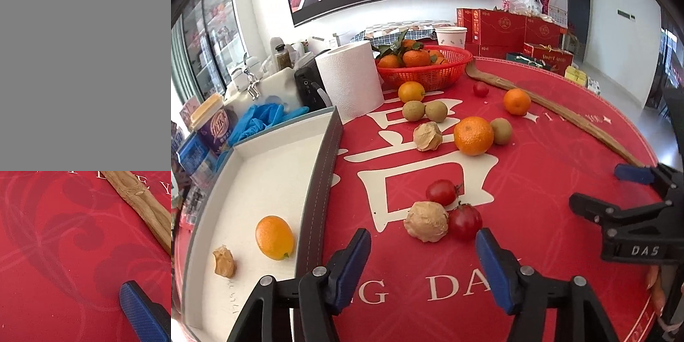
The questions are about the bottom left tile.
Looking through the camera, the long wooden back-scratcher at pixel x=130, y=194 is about 161 mm away.
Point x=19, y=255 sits 123 mm from the camera.
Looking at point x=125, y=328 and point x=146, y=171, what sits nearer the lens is point x=125, y=328.
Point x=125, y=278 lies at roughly 132 mm from the camera.
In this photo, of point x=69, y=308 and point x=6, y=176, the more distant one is point x=6, y=176.
